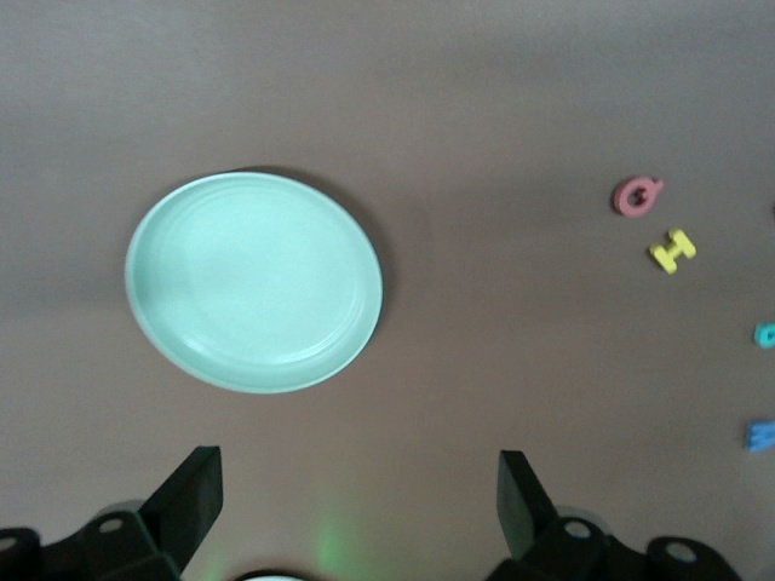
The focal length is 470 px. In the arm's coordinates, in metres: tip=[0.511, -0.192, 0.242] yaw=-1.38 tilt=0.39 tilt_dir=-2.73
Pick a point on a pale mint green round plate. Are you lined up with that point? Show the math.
Pale mint green round plate: pixel (254, 281)
Spot straight below the gripper: (350, 239)
Offset right in the picture ≈ -0.084 m
Offset up in the picture ≈ -0.037 m
Picture right, in the arm's axes = (cos(yaw), sin(yaw)) = (cos(-1.38), sin(-1.38)) = (0.190, -0.982)
Picture up, in the arm's axes = (-sin(yaw), cos(yaw)) = (0.982, 0.190)
Move = offset right × picture right + offset up × picture up = -0.084 × (0.190, -0.982) + (-0.037) × (0.982, 0.190) = (-0.052, 0.075) m
Target = tip + move = (0.511, -0.192) + (-0.052, 0.075) = (0.459, -0.117) m
Length of the move = √((-0.052)² + 0.075²) = 0.091 m
Lined up (within 0.02 m)? 0.091 ≥ 0.02, so no
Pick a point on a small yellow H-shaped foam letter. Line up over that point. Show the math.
Small yellow H-shaped foam letter: pixel (666, 254)
Spot straight below the gripper: (350, 239)
Offset right in the picture ≈ 0.281 m
Offset up in the picture ≈ -0.031 m
Picture right, in the arm's axes = (cos(yaw), sin(yaw)) = (cos(-1.38), sin(-1.38)) = (0.190, -0.982)
Picture up, in the arm's axes = (-sin(yaw), cos(yaw)) = (0.982, 0.190)
Move = offset right × picture right + offset up × picture up = 0.281 × (0.190, -0.982) + (-0.031) × (0.982, 0.190) = (0.023, -0.282) m
Target = tip + move = (0.511, -0.192) + (0.023, -0.282) = (0.534, -0.474) m
Length of the move = √(0.023² + (-0.282)²) = 0.283 m
Lined up to begin with (within 0.02 m)? 0.283 ≥ 0.02, so no
